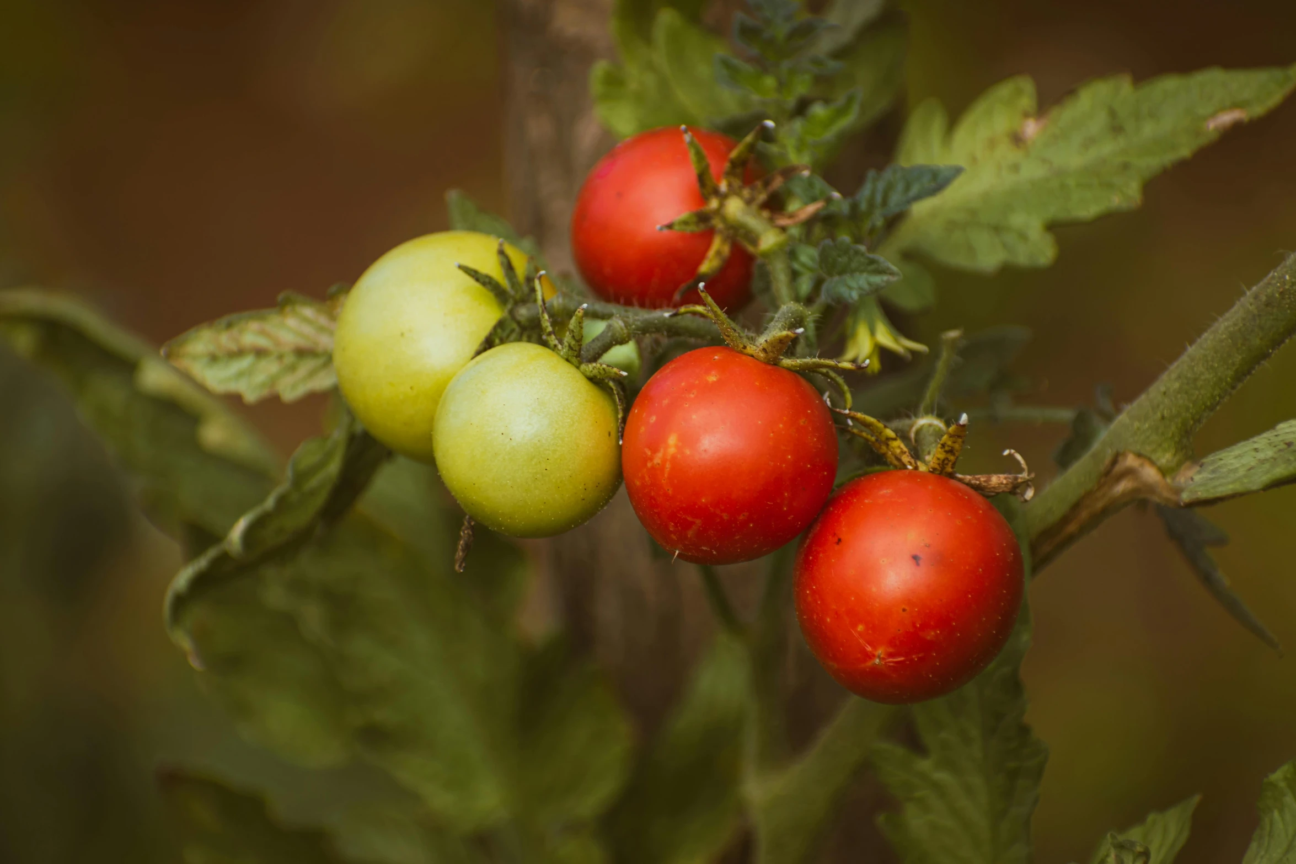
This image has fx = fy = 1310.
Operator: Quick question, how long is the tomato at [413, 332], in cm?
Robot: 3.0
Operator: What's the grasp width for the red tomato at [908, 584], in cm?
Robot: 3.0
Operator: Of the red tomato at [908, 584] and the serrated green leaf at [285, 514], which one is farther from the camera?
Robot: serrated green leaf
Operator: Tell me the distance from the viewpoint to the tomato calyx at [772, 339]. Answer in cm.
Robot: 16.3
